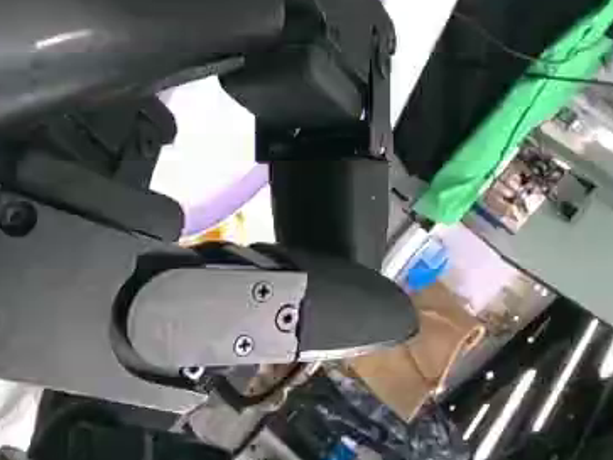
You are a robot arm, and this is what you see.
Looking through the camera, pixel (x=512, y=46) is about 83.4 cm away.
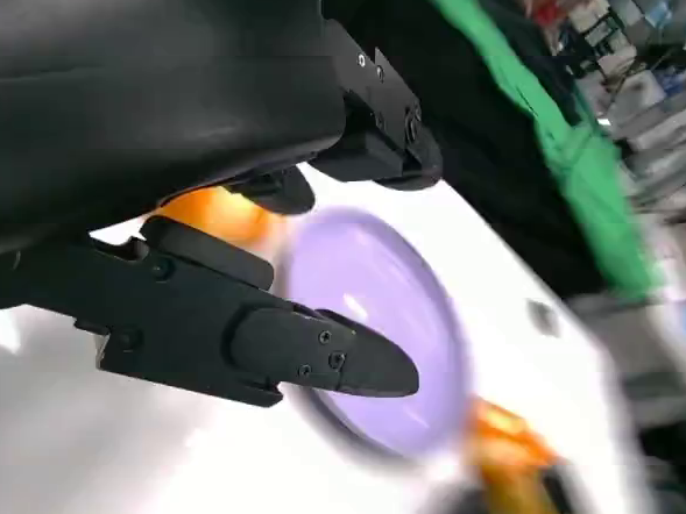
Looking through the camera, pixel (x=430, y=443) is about 33.2 cm away.
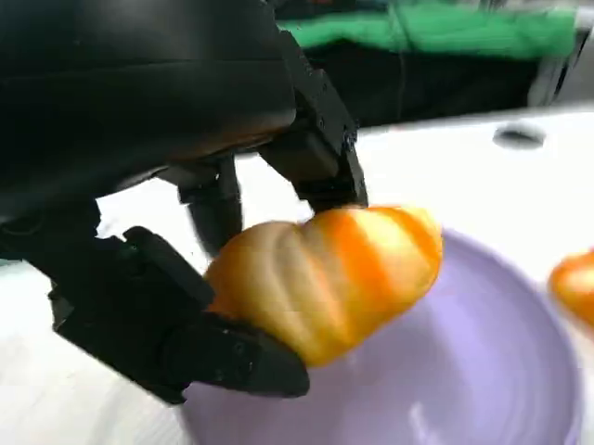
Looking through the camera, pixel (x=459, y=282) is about 23.1 cm away.
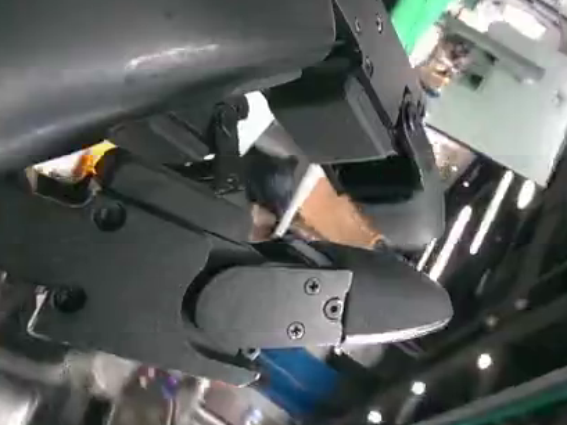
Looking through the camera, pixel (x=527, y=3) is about 463.9 cm away.
